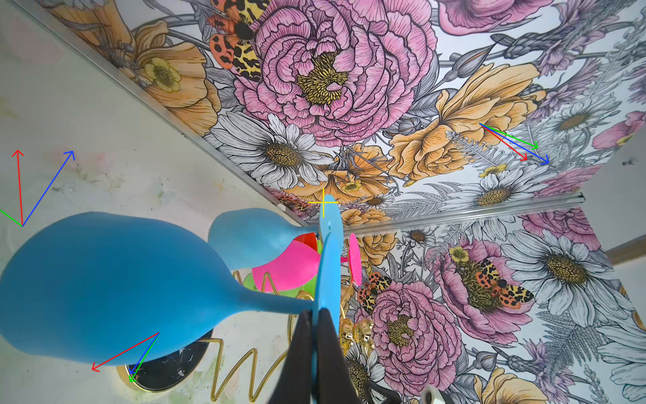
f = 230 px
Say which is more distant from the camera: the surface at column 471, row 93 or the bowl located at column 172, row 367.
the surface at column 471, row 93

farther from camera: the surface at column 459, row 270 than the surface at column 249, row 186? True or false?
true

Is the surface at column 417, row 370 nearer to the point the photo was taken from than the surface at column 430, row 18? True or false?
false

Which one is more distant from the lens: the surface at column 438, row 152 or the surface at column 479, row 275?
the surface at column 479, row 275

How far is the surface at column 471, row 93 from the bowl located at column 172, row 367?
approx. 695 mm

